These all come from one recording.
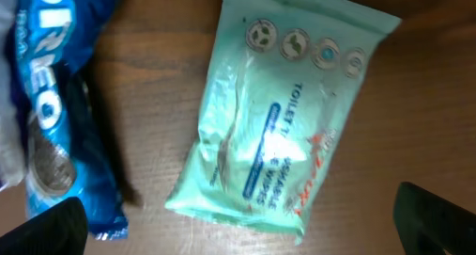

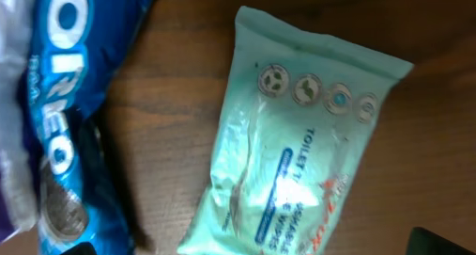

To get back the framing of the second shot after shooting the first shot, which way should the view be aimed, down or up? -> up
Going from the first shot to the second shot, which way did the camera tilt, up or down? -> up
